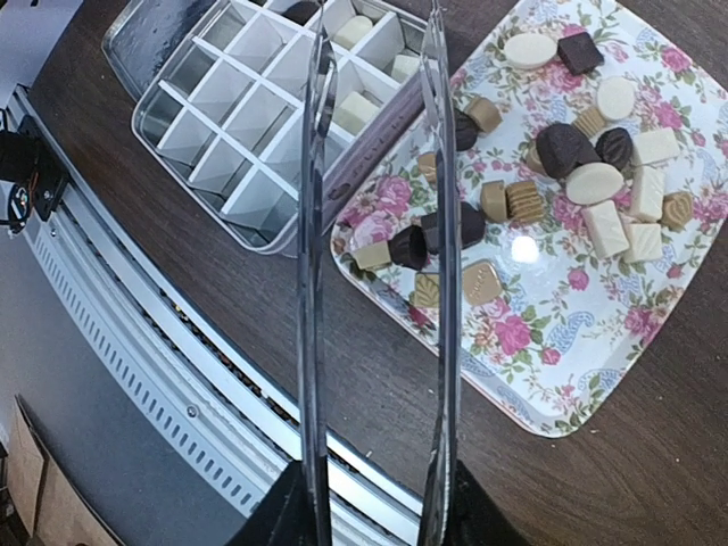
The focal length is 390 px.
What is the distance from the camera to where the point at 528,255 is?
237mm

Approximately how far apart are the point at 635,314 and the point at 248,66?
33.1cm

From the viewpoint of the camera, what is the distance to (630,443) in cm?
22.1

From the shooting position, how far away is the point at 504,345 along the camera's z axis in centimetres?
24.0

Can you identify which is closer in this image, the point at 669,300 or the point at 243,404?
the point at 669,300

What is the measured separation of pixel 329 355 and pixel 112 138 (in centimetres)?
32.4

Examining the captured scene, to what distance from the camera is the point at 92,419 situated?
329mm

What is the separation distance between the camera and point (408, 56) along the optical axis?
25.8cm

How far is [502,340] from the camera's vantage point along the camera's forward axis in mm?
241

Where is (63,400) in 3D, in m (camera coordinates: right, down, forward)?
(-0.368, 0.157, 0.344)

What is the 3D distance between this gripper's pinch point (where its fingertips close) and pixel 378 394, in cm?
17.6

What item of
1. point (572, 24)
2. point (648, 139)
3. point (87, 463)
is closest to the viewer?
point (648, 139)

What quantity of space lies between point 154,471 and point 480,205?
1.253ft

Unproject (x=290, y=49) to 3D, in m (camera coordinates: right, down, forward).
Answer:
(-0.054, -0.150, 0.231)

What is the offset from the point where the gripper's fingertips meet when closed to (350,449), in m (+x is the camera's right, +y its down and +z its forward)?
(-0.016, 0.080, 0.177)

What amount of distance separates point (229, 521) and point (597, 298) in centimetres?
35.8

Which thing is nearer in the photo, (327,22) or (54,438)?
(327,22)

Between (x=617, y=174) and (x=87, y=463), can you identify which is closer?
(x=617, y=174)

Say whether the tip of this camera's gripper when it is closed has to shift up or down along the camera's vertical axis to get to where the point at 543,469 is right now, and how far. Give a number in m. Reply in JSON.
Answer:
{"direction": "down", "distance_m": 0.090}

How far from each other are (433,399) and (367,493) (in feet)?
0.309

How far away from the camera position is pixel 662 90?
21.2cm

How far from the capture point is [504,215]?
0.225m

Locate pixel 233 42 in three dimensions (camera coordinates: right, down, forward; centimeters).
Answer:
(-10.0, -16.8, 24.0)

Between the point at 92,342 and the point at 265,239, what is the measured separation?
241 millimetres

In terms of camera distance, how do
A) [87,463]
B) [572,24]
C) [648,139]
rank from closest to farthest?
[648,139] → [572,24] → [87,463]

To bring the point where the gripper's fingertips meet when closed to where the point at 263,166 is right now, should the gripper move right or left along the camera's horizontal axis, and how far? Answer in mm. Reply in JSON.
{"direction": "left", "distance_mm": 68}

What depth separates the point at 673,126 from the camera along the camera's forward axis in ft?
0.692
